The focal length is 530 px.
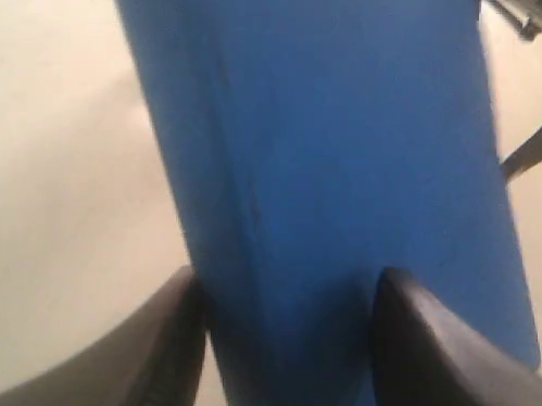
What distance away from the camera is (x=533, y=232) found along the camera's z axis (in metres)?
0.30

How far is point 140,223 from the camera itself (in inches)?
9.49

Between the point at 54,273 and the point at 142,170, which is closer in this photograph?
the point at 54,273

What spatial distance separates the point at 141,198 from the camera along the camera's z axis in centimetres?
25.2

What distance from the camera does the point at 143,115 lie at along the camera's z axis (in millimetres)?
298

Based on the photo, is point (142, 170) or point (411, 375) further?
point (142, 170)

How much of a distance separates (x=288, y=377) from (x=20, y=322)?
12.9 centimetres

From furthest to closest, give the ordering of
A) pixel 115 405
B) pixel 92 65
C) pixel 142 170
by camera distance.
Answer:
pixel 92 65
pixel 142 170
pixel 115 405

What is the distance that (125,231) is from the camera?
9.28 inches

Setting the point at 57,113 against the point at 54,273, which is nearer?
the point at 54,273

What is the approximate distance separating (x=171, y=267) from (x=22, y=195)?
0.07 metres

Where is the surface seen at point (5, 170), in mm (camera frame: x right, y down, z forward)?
(-120, -15, 249)

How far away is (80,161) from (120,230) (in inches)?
1.95

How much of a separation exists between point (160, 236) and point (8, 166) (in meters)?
0.08

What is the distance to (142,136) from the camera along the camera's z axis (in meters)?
0.29

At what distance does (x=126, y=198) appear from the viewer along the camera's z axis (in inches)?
9.85

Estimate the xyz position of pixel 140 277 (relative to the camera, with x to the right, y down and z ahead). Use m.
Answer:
(-0.052, 0.030, 0.220)

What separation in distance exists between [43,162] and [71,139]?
0.02 m

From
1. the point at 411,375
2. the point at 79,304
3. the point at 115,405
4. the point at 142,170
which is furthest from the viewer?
the point at 142,170

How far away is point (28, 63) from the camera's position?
315 millimetres

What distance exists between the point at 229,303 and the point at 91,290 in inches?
4.65

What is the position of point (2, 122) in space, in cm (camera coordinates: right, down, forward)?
(-13.3, -4.1, 27.4)

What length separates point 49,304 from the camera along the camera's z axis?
20.4 centimetres
